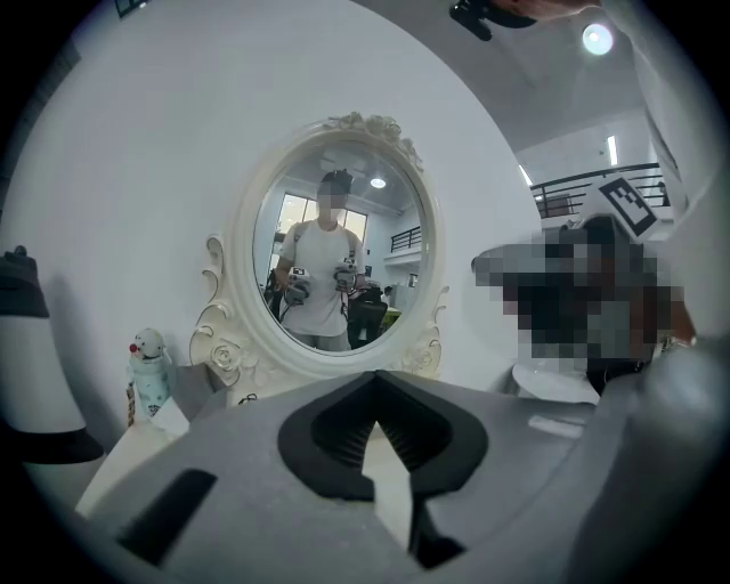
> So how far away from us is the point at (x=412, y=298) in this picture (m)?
0.503
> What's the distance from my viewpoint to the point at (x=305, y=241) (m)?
0.378
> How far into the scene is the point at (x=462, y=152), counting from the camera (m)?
0.560
